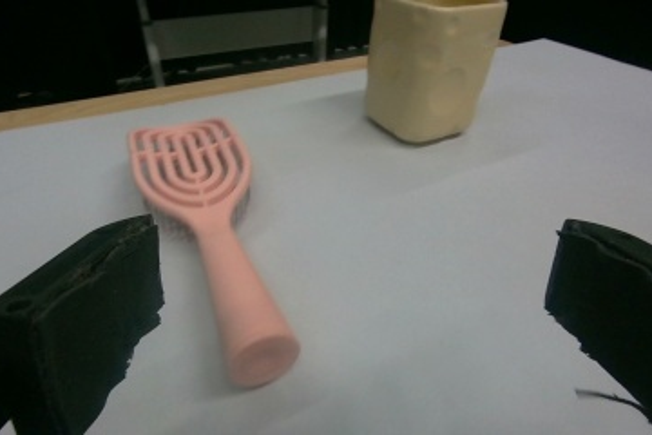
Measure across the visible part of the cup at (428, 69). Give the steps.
Real size: about 9.6 cm
Opposite edges: (369, 65), (486, 74)
Size in the image = sqrt((486 - 369)^2 + (74 - 65)^2) = 117 px
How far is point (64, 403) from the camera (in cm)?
6.1
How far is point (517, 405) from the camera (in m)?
0.170
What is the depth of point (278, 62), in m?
1.845
